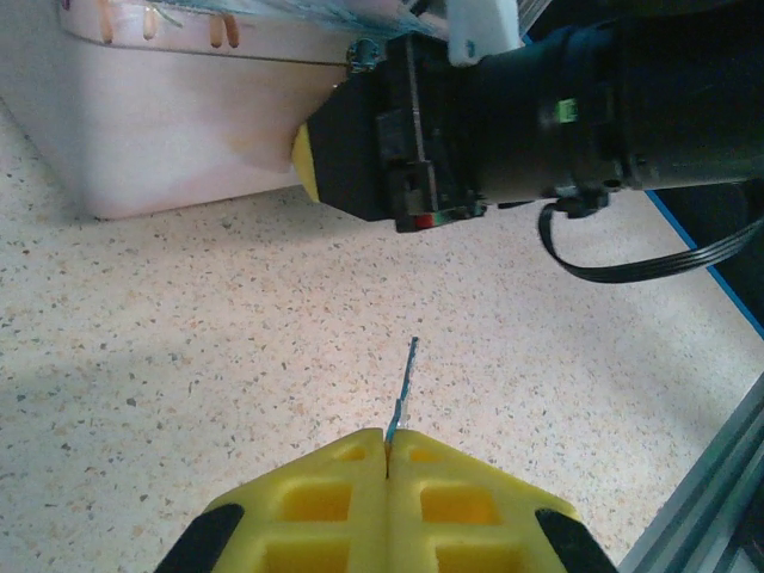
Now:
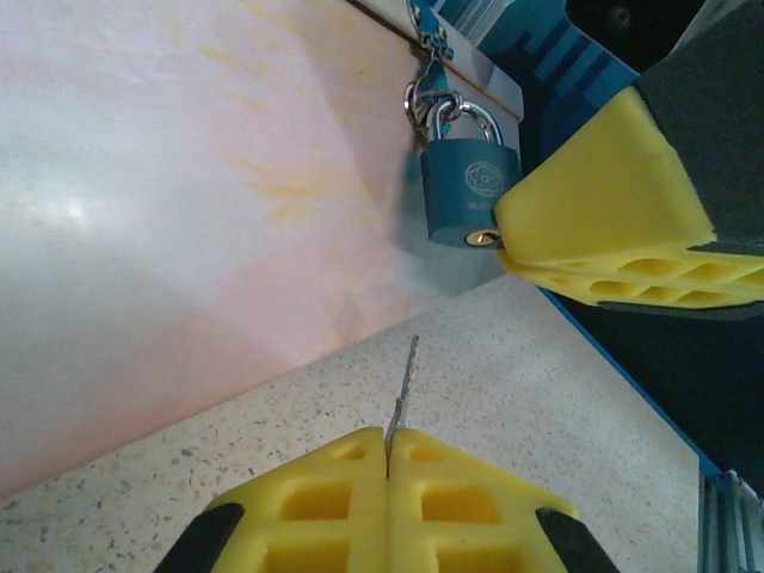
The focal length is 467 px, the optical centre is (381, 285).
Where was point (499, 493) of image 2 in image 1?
on the gripper
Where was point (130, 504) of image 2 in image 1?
[307, 266]
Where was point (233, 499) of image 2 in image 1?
on the gripper
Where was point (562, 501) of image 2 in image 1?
on the gripper
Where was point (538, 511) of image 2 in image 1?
on the gripper
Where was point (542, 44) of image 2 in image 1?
out of view
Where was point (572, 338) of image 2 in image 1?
[663, 233]
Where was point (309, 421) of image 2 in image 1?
[414, 247]
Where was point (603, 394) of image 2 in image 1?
[681, 283]
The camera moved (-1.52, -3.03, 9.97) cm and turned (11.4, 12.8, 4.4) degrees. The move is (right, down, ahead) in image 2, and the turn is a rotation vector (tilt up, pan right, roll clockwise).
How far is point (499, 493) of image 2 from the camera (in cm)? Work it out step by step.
In image 1: it moves with the camera, so can't triangulate
Estimated depth ≈ 6.7 cm
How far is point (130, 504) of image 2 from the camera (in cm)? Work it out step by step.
In image 1: (307, 266)
Lens distortion: small
Without the rotation = (307, 266) rotated by (-11.4, -12.8, -4.4) degrees = (194, 372)
Disparity in y = 372 - 504 = -132 px
Pixels from centre = 372 - 285 = 87 px
Depth = (focal length · move down - pixels from centre · move ahead) / disparity = (467 · (-3.03) - 87 · 9.97) / (-132) = (-1415.01 - 867.39) / (-132) = -2282.4 / (-132) = 17.3 cm
